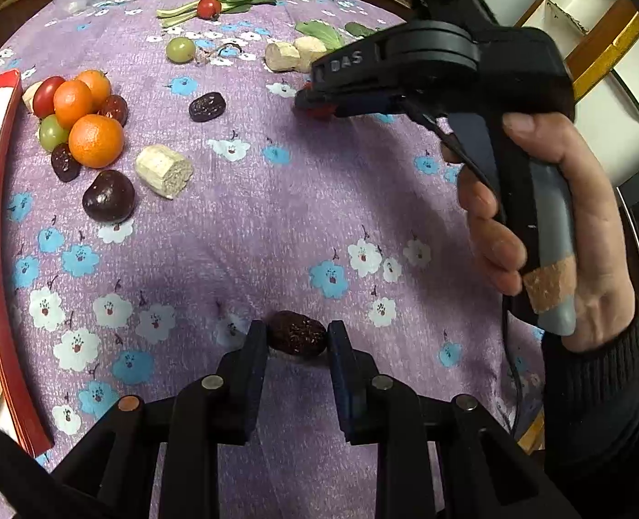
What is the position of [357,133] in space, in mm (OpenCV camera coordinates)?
(34, -108, 224)

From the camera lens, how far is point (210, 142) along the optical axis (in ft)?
0.541

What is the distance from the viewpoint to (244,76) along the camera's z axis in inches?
8.05

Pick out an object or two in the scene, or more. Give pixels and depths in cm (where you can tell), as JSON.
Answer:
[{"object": "green grape", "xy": [51, 131]}, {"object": "dark red date", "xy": [298, 333], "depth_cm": 12.1}]

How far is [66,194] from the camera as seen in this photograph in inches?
4.51

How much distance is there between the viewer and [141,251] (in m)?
0.125

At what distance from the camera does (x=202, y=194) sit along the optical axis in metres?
0.149

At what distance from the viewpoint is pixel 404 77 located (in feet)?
0.316

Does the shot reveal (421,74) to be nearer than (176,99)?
Yes

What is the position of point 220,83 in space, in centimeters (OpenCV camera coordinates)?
(-8.0, -14.7, 19.1)

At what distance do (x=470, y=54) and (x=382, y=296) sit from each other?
140 millimetres

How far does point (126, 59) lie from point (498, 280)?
1.110 feet

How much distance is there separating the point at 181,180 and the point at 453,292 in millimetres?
202

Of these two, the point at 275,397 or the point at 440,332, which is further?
the point at 440,332

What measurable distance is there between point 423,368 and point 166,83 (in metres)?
0.287

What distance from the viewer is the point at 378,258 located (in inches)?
7.09

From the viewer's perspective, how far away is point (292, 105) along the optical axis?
0.209 metres

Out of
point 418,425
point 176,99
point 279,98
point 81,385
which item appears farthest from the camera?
point 279,98
